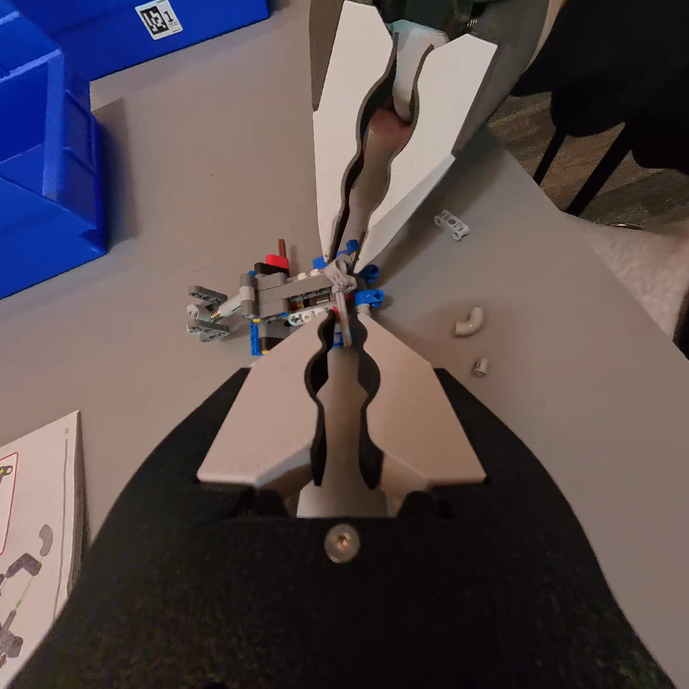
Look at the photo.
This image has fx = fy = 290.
please estimate depth for the spot at x=52, y=360
Use centimetres. Answer in JSON.
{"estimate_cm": 21.2}
Distance of the spot at x=495, y=287 from the lens, in centimetres? Answer in JSON.
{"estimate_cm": 17.4}
Find the distance between the spot at x=266, y=454 and the camera. Use centimetres. Answer in JSON.
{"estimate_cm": 6.9}
What distance separates the spot at x=542, y=174 from the camera, in centimetres? Answer in JSON.
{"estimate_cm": 85.4}
The spot at x=250, y=0 is how far from the camera, in centimetres? Answer in JSON.
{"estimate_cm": 35.8}
